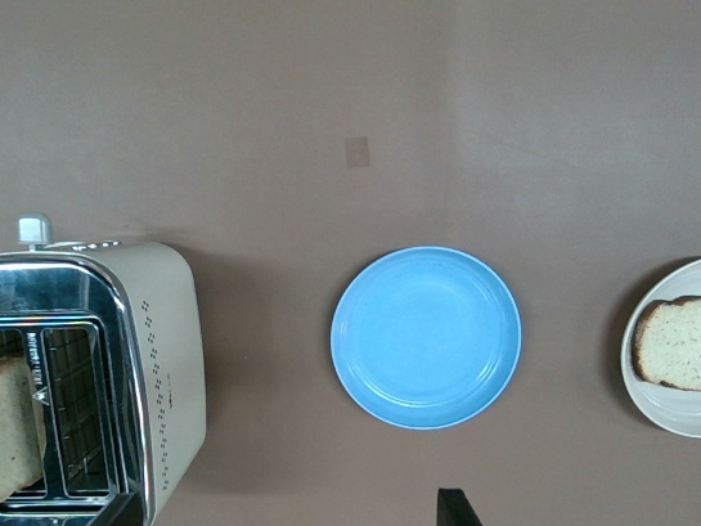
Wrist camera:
[INFO] the blue plate seen at x=427, y=322 observed depth: 53.4 cm
[INFO] the blue plate seen at x=427, y=322 - width: 19.9 cm
[INFO] the toaster seen at x=102, y=320–the blue plate seen at x=427, y=322 distance: 32.2 cm
